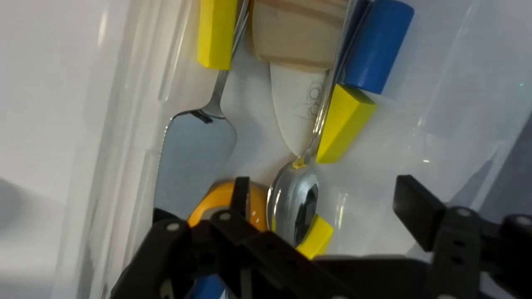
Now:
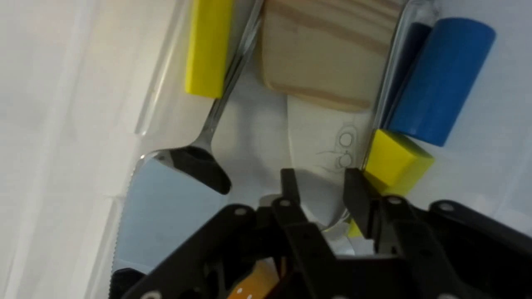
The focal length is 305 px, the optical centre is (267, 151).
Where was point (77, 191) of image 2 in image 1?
[118, 147]
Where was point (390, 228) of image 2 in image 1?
on the gripper
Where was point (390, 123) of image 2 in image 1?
[344, 79]
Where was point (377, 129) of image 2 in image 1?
[336, 84]
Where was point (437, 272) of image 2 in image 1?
on the gripper
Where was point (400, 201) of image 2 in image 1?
on the gripper
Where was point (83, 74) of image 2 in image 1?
[117, 56]
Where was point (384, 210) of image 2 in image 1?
on the gripper
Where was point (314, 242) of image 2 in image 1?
on the gripper
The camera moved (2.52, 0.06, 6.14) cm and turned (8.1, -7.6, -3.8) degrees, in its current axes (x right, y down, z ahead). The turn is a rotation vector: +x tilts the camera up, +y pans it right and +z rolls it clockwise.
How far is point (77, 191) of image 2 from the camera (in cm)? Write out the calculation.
Match in image 1: (118, 147)
Lens distortion: small
With the camera's turn undone = (118, 147) rotated by (-8.1, 7.6, 3.8) degrees = (164, 181)
Shift in x = 164 - 77 = 87 px
Pixels from centre = 164 - 267 = -103 px
Depth = (focal length * move right - pixels from centre * move ahead) / shift = (305 * 2.52 - (-103) * 6.14) / 87 = (768.6 - (-632.42)) / 87 = 1401.02 / 87 = 16.1 cm
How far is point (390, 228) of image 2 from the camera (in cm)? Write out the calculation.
Match in image 1: it moves with the camera, so can't triangulate
Depth by eye: about 10.4 cm
